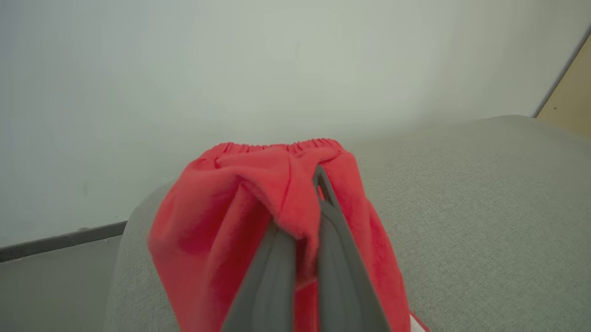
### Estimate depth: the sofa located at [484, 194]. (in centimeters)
32.8

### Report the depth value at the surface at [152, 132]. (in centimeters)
52.9

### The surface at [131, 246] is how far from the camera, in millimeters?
259

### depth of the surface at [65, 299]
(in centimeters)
55.5

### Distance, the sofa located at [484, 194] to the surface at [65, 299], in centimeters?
96.4

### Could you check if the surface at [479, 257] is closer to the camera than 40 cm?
yep

